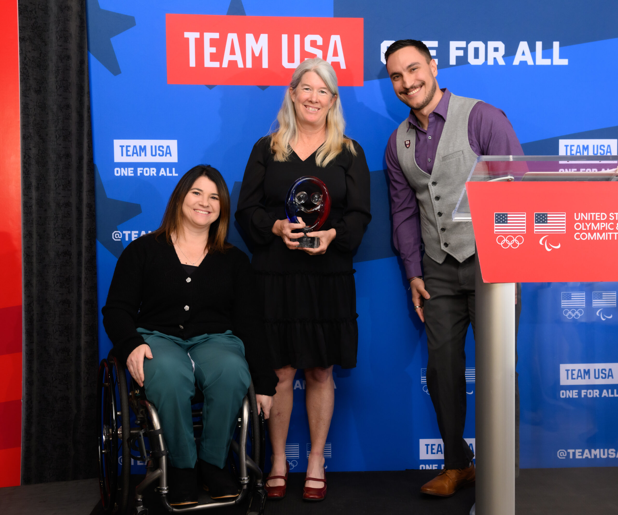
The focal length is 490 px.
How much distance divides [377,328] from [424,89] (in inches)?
45.4

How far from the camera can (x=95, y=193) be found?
2365 mm

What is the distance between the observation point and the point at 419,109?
7.24 ft

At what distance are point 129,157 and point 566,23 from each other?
7.42ft

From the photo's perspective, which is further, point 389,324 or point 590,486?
point 389,324

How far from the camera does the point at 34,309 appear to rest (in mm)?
2299

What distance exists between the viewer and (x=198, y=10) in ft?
7.75

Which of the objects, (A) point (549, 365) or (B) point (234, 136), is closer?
(A) point (549, 365)

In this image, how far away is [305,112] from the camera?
2152 millimetres

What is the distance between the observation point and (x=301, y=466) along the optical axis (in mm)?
2469

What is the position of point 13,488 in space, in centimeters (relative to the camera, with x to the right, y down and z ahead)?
(-138, 108, 230)

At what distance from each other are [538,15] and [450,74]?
533 mm

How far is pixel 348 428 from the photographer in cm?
250

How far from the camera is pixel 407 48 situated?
2.16 m

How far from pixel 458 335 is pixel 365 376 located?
0.56 m

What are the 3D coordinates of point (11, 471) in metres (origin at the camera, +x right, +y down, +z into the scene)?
(-1.41, 1.02, 2.35)

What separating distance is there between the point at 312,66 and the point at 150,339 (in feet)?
4.33

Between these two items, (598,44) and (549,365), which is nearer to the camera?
(549,365)

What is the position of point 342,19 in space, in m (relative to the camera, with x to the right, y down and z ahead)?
(0.16, -1.16, 2.40)

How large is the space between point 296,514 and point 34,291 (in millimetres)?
1540

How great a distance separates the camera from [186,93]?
7.84ft
